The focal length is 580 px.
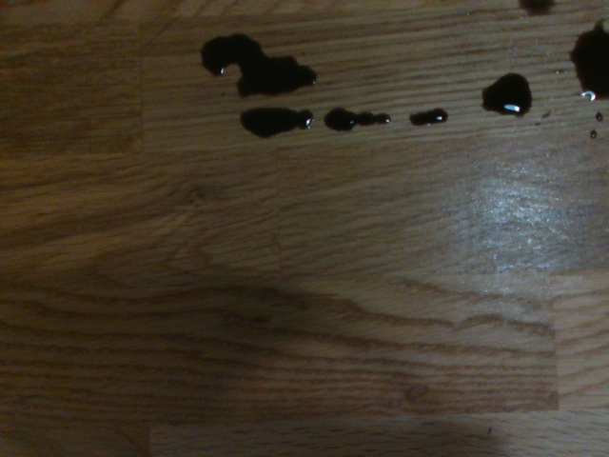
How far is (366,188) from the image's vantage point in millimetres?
223

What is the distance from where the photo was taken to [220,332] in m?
0.221

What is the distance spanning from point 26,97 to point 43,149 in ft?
0.071

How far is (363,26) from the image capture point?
226mm

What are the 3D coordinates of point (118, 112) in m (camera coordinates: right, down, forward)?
(-0.073, -0.043, 0.225)

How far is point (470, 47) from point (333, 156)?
0.223ft

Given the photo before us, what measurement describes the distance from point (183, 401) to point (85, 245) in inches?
2.78

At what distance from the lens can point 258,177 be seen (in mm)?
224

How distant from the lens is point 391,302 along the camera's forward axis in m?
0.221

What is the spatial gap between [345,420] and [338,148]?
10.4cm

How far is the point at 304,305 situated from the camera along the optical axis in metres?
0.222

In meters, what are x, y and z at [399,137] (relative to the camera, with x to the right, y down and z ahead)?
(0.036, -0.033, 0.224)

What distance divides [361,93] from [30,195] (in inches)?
5.25

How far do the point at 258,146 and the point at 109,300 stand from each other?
8.2 centimetres

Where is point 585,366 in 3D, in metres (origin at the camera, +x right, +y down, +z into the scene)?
(0.106, 0.054, 0.220)

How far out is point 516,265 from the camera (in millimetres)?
222

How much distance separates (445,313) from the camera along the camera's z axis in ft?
0.725

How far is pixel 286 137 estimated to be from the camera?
22.4 centimetres
